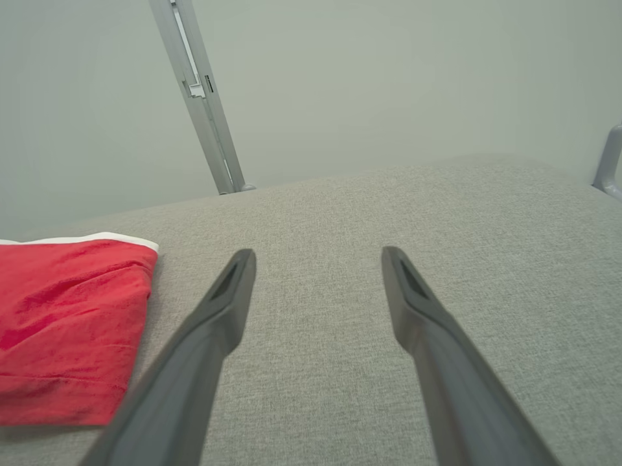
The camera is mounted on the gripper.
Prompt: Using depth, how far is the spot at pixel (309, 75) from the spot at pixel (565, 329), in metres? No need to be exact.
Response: Approximately 0.65 metres

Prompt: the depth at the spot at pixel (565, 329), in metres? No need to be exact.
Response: Approximately 0.20 metres

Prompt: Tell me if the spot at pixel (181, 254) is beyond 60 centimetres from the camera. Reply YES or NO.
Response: NO

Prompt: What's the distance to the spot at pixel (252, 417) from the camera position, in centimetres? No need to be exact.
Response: Approximately 19 centimetres

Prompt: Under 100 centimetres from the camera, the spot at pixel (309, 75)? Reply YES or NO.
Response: YES

